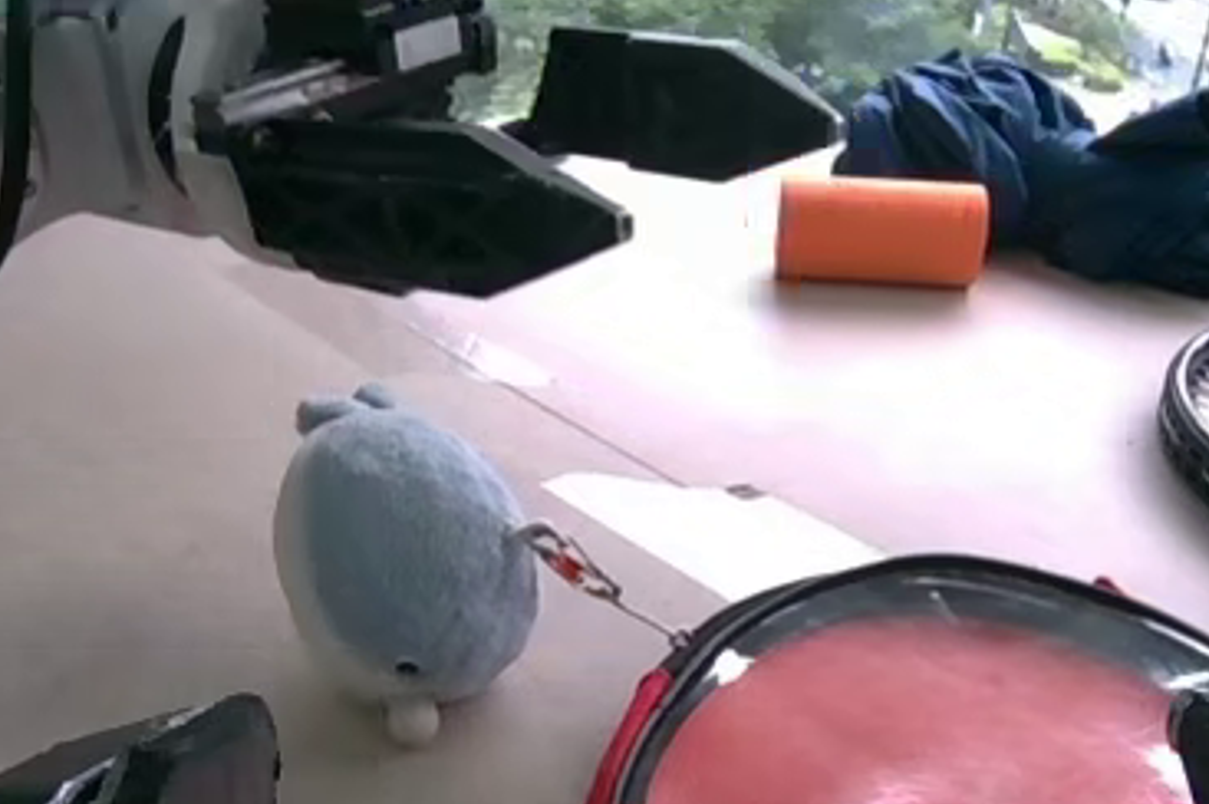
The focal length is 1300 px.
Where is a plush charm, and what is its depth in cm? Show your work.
Position in the image: (403, 555)
Edge pixels: (295, 455), (507, 667)
Apparent span = sqrt((507 - 295)**2 + (667 - 455)**2) = 300 px
Physical span ~ 7.4 cm
Depth = focal length * physical span / apparent span = 1300 * 7.4 / 300 = 32.1 cm
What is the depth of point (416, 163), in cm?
23.4
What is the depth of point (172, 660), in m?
0.344
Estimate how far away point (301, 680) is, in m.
0.335
